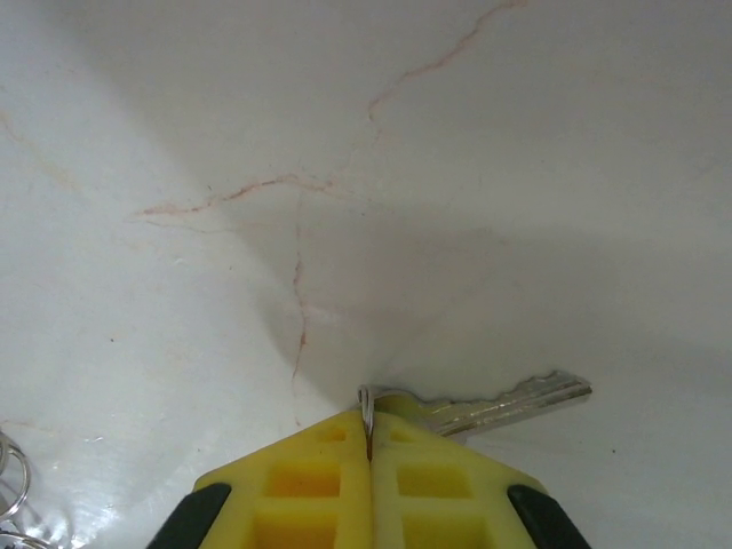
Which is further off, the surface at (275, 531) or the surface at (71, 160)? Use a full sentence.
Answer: Of the surface at (275, 531) and the surface at (71, 160), the more remote from the camera is the surface at (71, 160).
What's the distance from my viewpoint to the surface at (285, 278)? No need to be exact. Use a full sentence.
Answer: From the viewpoint of this photo, the surface at (285, 278) is 10 cm away.
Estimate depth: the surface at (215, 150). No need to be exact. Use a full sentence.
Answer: The surface at (215, 150) lies at roughly 9 cm from the camera.
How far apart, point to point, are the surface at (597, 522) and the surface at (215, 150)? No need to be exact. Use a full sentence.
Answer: The straight-line distance between the surface at (597, 522) and the surface at (215, 150) is 12 cm.
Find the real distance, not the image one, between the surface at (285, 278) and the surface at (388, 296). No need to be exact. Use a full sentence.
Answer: A string stretched from the surface at (285, 278) to the surface at (388, 296) would measure 2 cm.
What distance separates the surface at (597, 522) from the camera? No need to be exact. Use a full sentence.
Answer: The camera sees the surface at (597, 522) at a depth of 10 cm.
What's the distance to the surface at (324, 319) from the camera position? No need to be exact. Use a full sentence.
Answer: The distance from the camera to the surface at (324, 319) is 10 cm.
